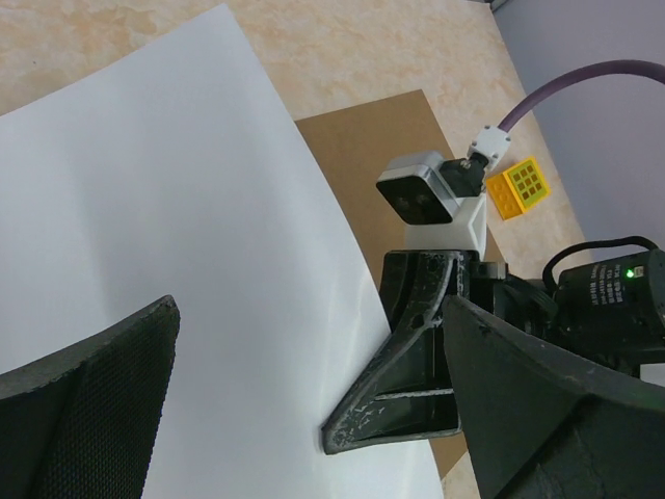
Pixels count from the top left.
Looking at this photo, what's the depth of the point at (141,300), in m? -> Around 0.248 m.
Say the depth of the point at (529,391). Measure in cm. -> Roughly 9.2 cm from the viewpoint.
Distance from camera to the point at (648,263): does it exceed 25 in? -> no
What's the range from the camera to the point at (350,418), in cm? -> I'd estimate 22.7 cm.
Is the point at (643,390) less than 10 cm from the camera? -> yes
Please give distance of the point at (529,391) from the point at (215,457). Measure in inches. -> Somewhere around 7.1 in.
